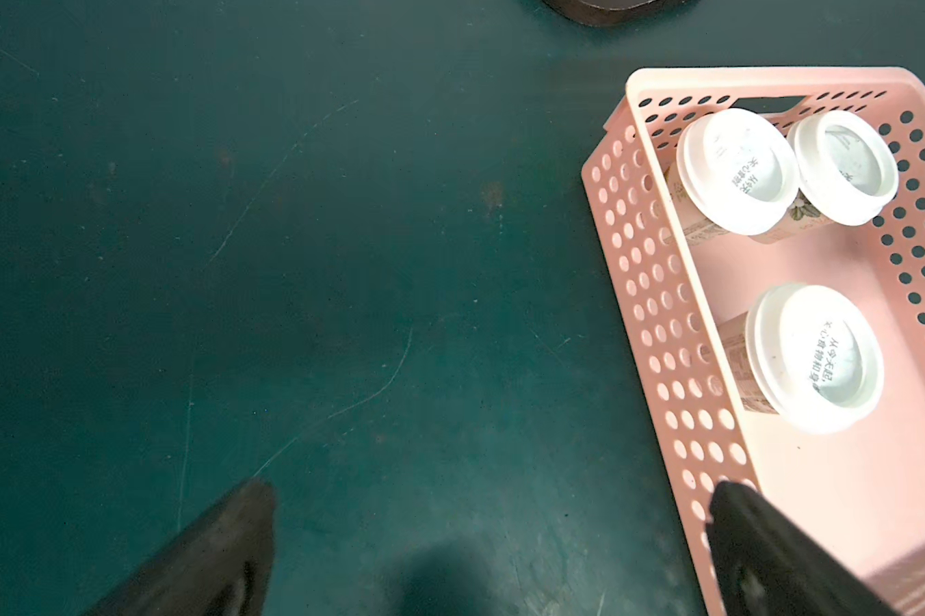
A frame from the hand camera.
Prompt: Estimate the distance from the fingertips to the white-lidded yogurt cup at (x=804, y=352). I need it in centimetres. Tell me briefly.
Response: Approximately 21.0cm.

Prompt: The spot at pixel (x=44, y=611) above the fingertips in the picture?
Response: No.

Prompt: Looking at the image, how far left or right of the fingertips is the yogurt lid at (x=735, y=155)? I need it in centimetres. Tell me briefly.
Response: Estimate: 13.9cm right.

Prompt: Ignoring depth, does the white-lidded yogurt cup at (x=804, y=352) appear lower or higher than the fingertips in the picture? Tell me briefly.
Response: The white-lidded yogurt cup at (x=804, y=352) is higher in the picture.

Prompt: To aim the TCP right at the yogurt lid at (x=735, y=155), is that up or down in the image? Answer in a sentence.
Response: It has to go up to point at the yogurt lid at (x=735, y=155).

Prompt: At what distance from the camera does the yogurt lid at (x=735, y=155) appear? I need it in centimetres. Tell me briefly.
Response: Estimated at 26.3cm.

